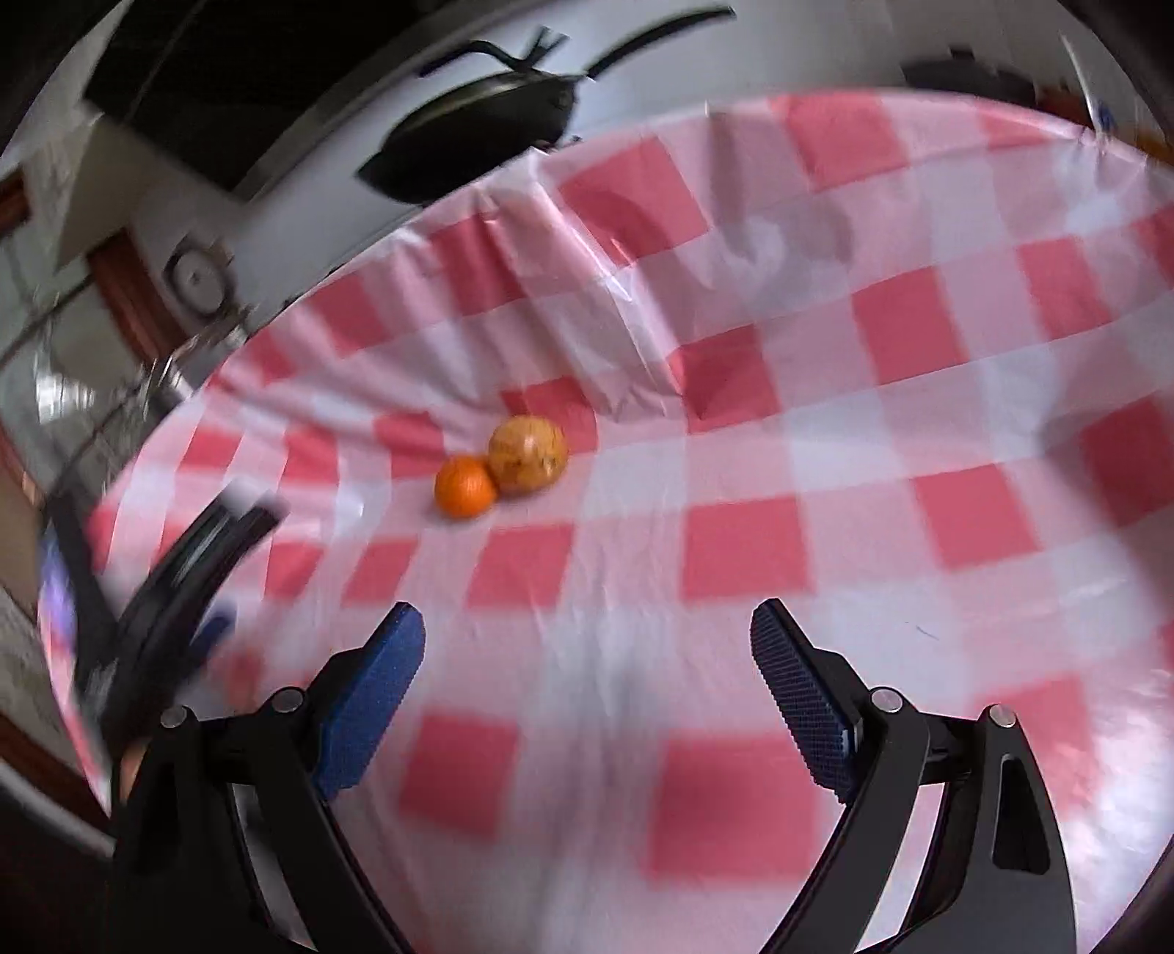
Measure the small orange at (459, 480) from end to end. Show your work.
Real size ≈ 3.9 cm
Edges: (450, 459), (475, 518)
Apparent size = √((475 - 450)² + (518 - 459)²) = 64 px
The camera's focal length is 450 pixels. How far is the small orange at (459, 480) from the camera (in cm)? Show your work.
Distance = focal length · real size / apparent size = 450 · 3.9 / 64 = 27.4 cm
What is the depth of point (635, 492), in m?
0.244
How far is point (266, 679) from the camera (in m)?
0.238
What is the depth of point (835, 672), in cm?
7.5
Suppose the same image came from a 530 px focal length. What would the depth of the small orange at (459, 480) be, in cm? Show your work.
Distance = focal length · real size / apparent size = 530 · 3.9 / 64 = 32.3 cm
